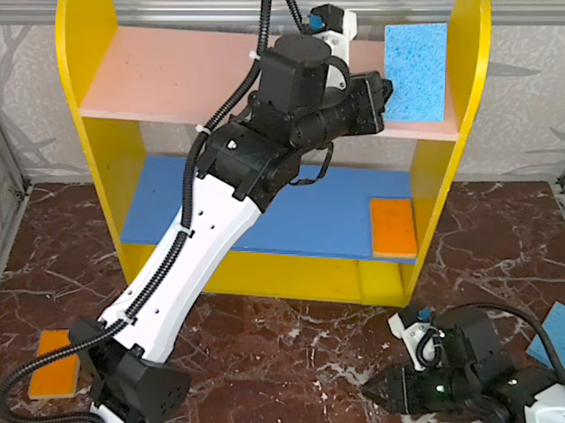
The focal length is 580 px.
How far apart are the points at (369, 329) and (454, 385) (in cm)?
28.9
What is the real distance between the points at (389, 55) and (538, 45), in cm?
47.9
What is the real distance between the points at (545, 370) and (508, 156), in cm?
70.5
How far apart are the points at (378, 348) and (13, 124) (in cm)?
83.5
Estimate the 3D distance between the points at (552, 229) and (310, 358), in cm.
57.9
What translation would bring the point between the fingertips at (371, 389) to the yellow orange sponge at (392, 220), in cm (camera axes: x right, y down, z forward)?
5.1, -25.5, 9.7
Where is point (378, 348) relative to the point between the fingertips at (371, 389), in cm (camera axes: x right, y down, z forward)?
3.4, -3.6, 12.5
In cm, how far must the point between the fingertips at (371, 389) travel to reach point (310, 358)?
14.1
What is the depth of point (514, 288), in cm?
107.0
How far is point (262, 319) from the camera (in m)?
1.020
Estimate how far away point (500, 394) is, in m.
0.641
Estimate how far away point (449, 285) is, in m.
1.072
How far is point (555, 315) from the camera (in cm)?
101.9
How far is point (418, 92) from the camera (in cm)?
72.1
